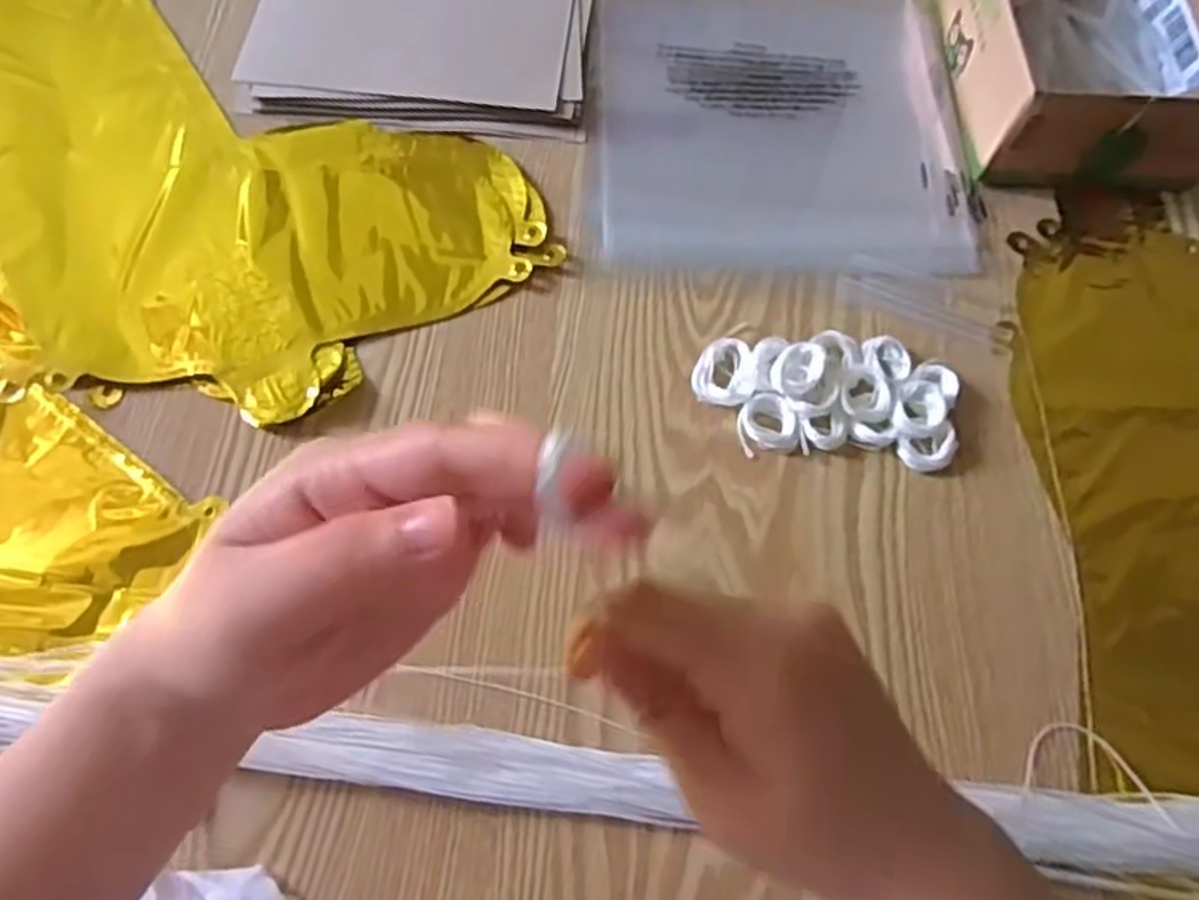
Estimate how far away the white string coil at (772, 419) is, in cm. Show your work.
Edges: (736, 423), (798, 423)
True size ≈ 3.0 cm
Apparent size = 798 − 736 = 62 px
Focal length ≈ 910 px
Depth = focal length × true size ÷ apparent size = 910 × 3.0 ÷ 62 = 44.0 cm
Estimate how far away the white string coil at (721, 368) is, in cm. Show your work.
Edges: (725, 337), (725, 408)
True size ≈ 3.6 cm
Apparent size = 408 − 337 = 71 px
Depth = focal length × true size ÷ apparent size = 910 × 3.6 ÷ 71 = 46.1 cm
